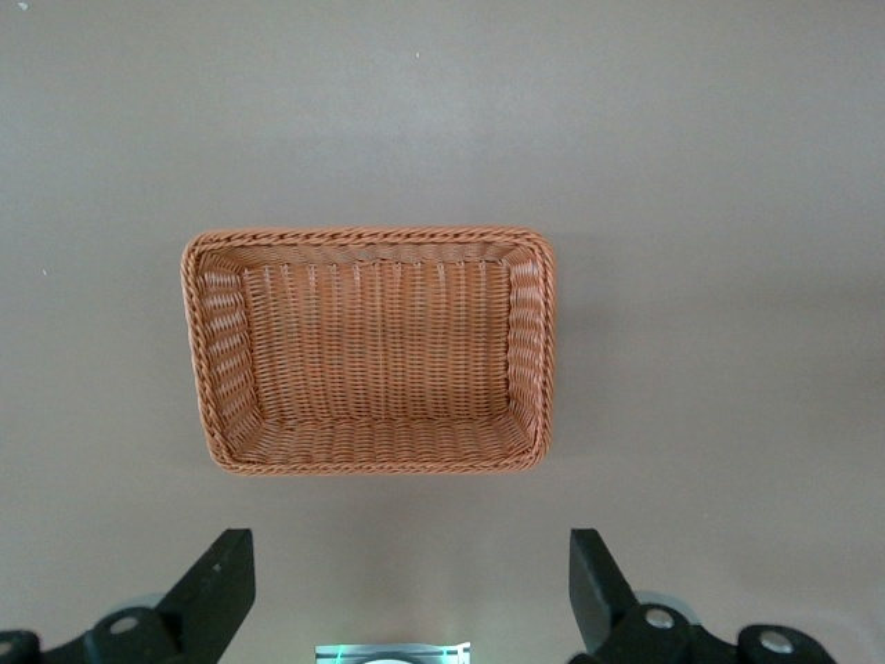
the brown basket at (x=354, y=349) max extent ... 33.7 centimeters.
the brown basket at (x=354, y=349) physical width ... 23.6 centimeters.
